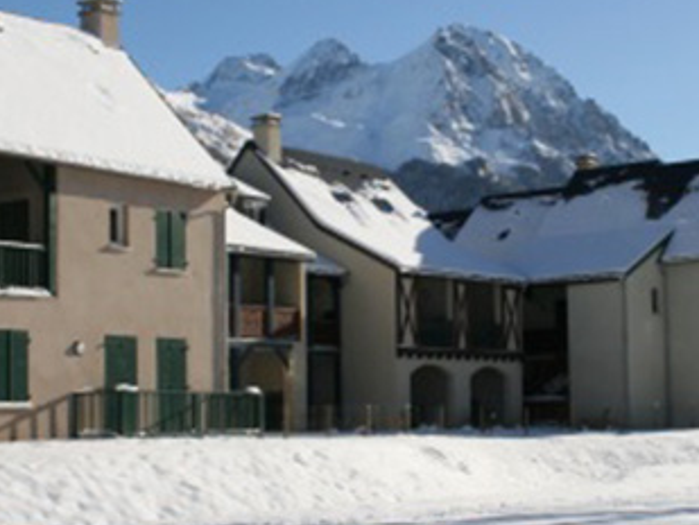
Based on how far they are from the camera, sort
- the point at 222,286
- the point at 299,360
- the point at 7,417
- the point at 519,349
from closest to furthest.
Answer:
the point at 7,417 → the point at 222,286 → the point at 299,360 → the point at 519,349

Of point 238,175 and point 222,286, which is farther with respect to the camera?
point 238,175

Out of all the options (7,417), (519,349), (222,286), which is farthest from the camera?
(519,349)

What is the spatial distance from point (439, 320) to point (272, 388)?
598cm

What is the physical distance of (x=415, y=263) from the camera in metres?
45.6

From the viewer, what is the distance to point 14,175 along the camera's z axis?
31.1 meters

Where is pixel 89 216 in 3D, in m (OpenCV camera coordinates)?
(-4.94, -0.88, 31.13)

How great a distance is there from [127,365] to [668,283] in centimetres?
2183

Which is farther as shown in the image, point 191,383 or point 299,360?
point 299,360

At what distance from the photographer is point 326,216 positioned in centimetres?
4708

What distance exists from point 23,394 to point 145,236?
4621mm

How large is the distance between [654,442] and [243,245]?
421 inches

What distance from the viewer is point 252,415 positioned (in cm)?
3310

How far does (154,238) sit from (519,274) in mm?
18930

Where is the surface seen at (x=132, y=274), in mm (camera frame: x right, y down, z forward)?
(-4224, 242, 31858)

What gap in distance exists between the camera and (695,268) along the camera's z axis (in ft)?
156

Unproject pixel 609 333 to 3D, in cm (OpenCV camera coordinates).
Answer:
(753, 206, 4686)

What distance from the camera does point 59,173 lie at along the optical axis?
30597mm

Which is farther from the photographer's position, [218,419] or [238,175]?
[238,175]

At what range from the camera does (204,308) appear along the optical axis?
110 feet

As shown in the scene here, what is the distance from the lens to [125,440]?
2815 centimetres

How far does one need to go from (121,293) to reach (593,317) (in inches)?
771

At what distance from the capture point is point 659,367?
47.6m
